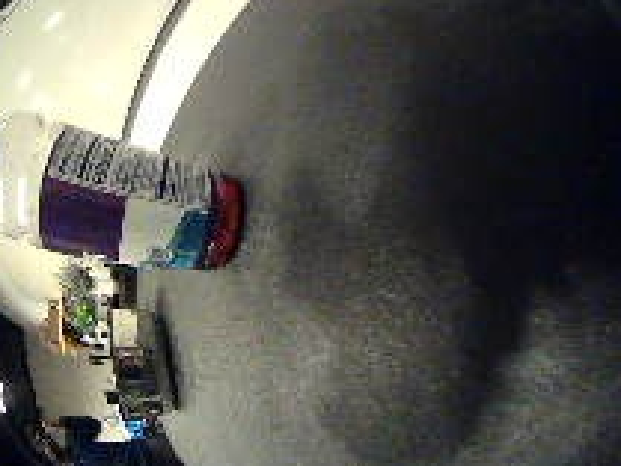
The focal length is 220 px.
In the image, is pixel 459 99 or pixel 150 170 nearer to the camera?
pixel 459 99

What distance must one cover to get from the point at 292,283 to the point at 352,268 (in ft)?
0.107

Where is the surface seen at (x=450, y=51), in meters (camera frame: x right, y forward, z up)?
(0.053, 0.059, 0.068)

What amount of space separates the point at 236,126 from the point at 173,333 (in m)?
0.243

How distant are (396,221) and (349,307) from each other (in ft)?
0.116

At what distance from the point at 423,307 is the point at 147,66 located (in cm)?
76.9

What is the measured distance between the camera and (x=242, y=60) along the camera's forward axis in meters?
0.222

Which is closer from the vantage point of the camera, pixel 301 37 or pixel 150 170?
pixel 150 170

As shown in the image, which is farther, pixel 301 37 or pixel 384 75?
pixel 301 37

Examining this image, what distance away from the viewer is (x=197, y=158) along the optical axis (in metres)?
0.253

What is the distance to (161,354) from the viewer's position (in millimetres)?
257

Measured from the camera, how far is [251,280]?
0.128m

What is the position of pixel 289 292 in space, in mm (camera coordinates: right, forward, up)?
(-10, 104, -27)

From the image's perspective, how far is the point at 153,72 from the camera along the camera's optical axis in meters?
0.456

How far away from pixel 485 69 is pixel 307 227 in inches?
3.71

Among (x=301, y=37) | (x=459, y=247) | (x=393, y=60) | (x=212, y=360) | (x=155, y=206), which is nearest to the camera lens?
(x=459, y=247)

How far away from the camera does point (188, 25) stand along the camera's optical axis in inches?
14.86

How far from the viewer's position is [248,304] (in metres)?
0.129

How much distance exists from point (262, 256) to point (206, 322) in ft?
0.313

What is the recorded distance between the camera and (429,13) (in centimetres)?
6.4

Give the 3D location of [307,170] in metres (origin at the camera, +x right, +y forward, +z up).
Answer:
(-0.002, 0.106, 0.029)

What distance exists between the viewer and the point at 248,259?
5.22 inches

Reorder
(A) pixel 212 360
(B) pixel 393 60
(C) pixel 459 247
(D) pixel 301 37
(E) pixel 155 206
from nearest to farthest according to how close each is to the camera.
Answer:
(C) pixel 459 247, (B) pixel 393 60, (E) pixel 155 206, (D) pixel 301 37, (A) pixel 212 360
